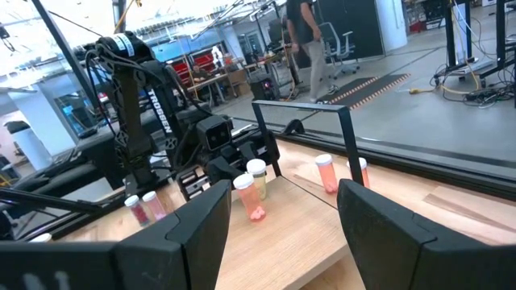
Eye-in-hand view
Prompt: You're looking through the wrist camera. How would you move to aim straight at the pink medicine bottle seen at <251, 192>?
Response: 23 millimeters to the left / 133 millimeters down

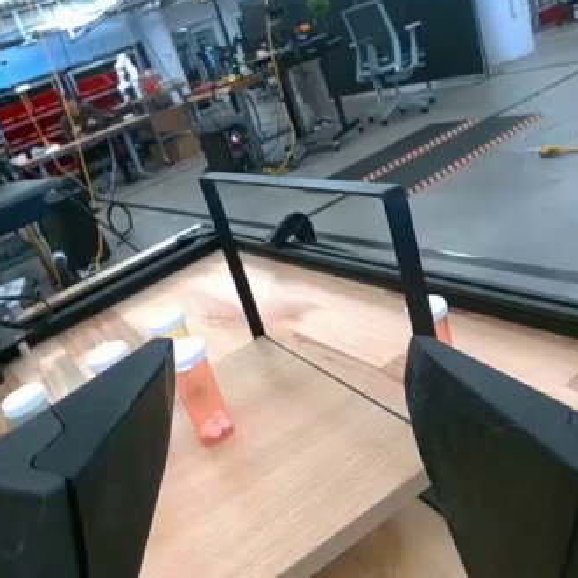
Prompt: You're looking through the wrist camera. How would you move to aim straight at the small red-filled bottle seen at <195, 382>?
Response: 33 millimeters to the left / 134 millimeters down

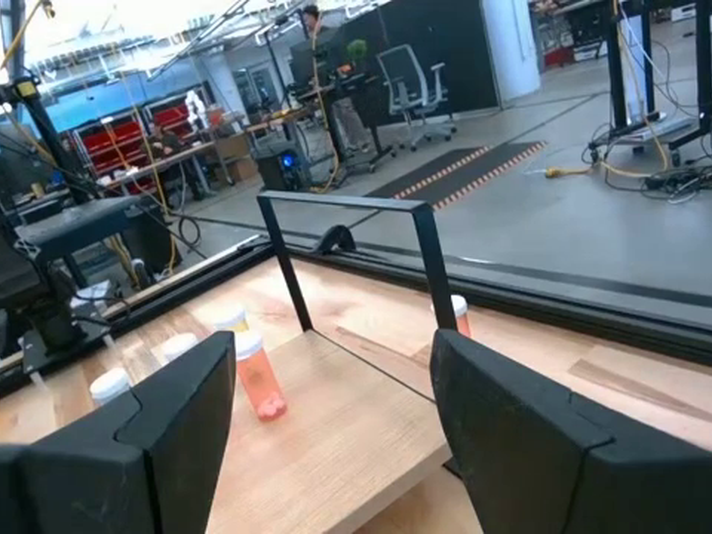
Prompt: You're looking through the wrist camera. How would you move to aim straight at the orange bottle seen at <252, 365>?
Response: 38 millimeters to the left / 133 millimeters down

